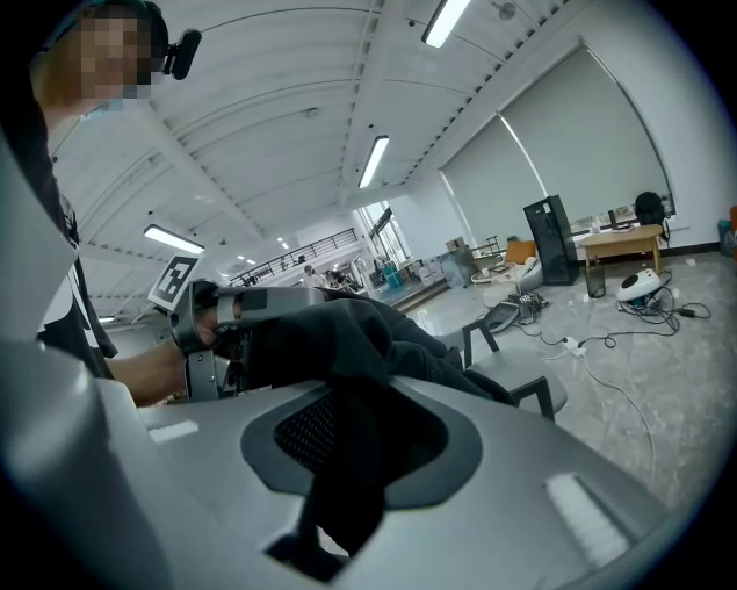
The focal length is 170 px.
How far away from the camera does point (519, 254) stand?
2.228 metres

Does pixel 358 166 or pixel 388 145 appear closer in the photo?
pixel 388 145

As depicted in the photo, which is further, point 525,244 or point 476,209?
point 476,209

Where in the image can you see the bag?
[345, 450]

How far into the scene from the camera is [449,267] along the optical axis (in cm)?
351.6

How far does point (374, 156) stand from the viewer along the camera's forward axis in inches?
82.11

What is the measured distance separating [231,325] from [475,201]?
158.24 inches

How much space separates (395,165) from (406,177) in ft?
2.832

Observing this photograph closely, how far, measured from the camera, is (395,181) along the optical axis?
3923mm

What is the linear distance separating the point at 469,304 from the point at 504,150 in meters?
2.584

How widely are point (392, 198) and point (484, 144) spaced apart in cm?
248.0

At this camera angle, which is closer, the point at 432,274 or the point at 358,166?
the point at 358,166

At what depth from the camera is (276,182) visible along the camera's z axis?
7.234 feet

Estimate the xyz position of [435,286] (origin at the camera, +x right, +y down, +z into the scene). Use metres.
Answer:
(1.578, -0.200, 3.986)

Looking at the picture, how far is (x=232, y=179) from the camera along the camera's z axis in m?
1.644

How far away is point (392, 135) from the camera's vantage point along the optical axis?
2.168 metres

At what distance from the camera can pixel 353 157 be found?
7.568 ft

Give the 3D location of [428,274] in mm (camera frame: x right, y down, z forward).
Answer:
(1503, -502, 4247)
